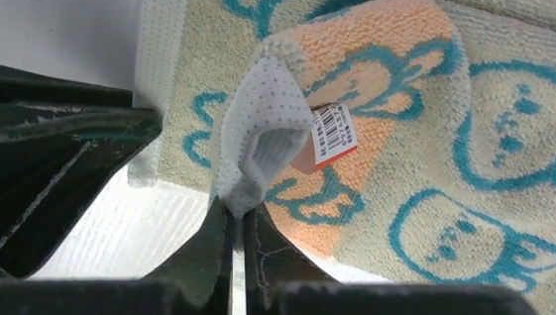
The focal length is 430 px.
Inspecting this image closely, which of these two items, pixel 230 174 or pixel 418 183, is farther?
pixel 418 183

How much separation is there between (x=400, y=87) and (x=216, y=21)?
0.067m

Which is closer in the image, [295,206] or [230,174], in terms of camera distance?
[230,174]

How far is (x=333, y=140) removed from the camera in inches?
5.68

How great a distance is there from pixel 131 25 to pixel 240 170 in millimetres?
86

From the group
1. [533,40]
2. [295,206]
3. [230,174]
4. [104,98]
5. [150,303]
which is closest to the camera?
[150,303]

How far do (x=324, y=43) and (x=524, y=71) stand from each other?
0.072 meters

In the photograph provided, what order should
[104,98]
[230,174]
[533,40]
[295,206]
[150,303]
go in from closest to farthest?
[150,303] → [230,174] → [533,40] → [104,98] → [295,206]

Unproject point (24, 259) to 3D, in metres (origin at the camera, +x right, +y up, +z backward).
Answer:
(-0.081, -0.033, -0.131)

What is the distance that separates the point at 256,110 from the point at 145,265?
0.174 m

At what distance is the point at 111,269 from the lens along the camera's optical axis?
0.252m

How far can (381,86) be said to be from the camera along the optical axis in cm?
13.9

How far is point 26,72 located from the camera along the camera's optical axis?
5.53 inches

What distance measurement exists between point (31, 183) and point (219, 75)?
0.075m

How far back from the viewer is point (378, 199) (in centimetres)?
17.9

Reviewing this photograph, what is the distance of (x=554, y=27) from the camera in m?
0.137

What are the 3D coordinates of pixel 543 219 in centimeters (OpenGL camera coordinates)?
(9.9, -2.3, -16.8)

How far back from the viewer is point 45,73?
17.9cm

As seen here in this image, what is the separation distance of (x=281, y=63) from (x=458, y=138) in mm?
80

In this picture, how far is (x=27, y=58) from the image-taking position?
0.577ft

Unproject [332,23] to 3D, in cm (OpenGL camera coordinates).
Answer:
(1.5, 3.7, -11.8)

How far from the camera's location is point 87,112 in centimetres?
13.9
